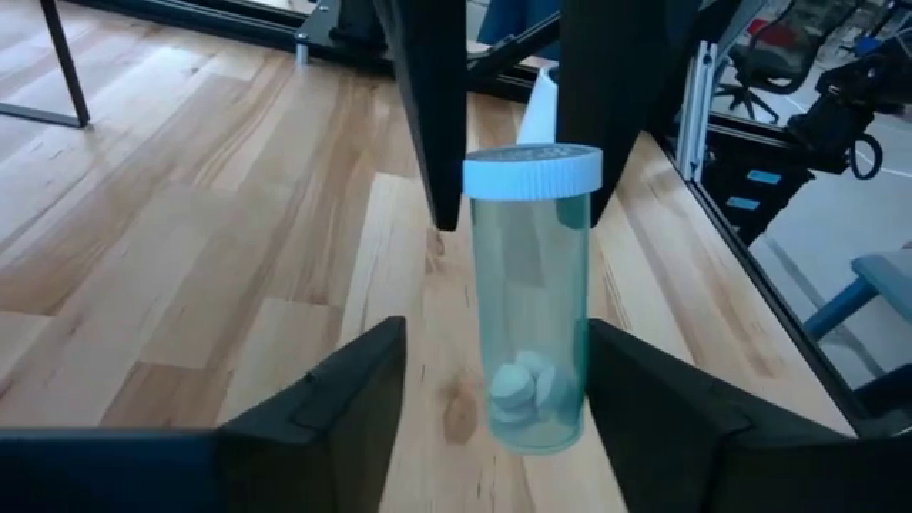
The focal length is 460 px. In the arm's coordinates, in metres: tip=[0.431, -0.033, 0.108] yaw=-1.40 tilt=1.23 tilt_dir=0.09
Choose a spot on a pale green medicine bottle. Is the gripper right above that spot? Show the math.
Pale green medicine bottle: at (530, 328)
Going straight down, the gripper lands at: (502, 340)
Offset right in the image ≈ -0.001 m
Offset up in the image ≈ -0.013 m (measured in the arm's xy plane; from this camera angle, the point appears above the landing spot)
Image right, in the arm's axes = (cos(yaw), sin(yaw)) = (cos(-1.40), sin(-1.40)) = (0.170, -0.985)
Image up, in the arm's axes = (-sin(yaw), cos(yaw)) = (0.985, 0.170)
Move = offset right × image right + offset up × image up = -0.001 × (0.170, -0.985) + (-0.013) × (0.985, 0.170) = (-0.013, -0.001) m
Goal = tip + move = (0.431, -0.033) + (-0.013, -0.001) = (0.418, -0.034) m
Distance to move = √((-0.013)² + (-0.001)²) = 0.013 m
Lined up (within 0.02 m)? 0.013 < 0.02, so yes
